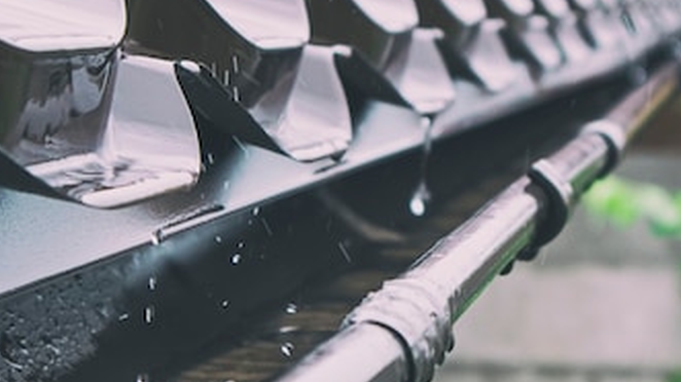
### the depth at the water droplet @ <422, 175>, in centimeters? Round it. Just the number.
76

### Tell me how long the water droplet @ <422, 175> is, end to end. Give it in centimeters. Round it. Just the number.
3

